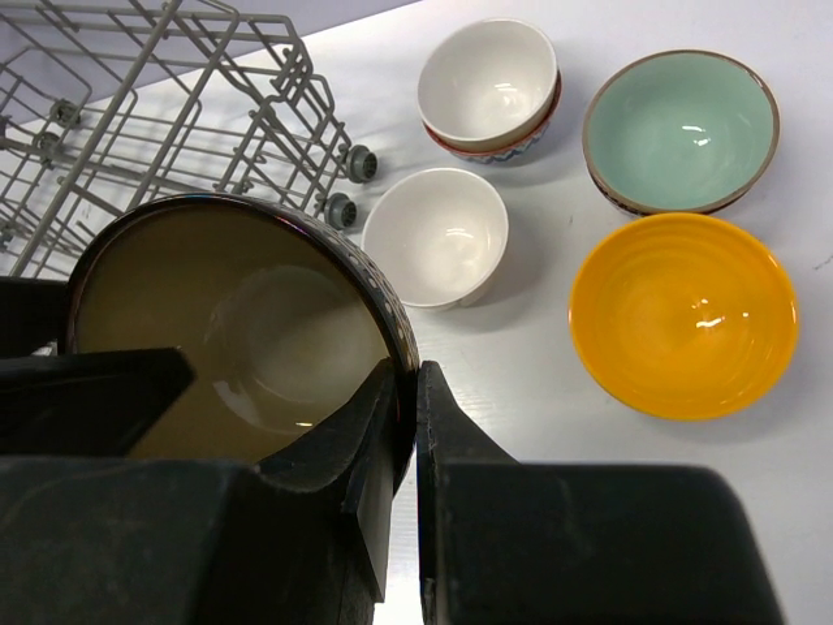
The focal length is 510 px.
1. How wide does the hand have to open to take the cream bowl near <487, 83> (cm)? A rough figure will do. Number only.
12
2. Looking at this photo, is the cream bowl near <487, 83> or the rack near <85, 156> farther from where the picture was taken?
cream bowl
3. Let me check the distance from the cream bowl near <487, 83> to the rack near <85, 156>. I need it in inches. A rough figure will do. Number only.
13
